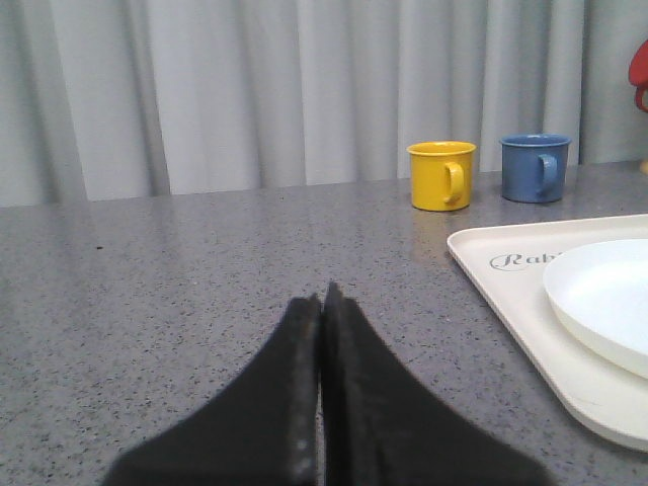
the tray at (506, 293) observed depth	358 mm
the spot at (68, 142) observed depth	715 mm
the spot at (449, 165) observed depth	529 mm
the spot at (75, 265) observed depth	482 mm
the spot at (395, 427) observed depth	66 mm
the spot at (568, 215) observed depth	516 mm
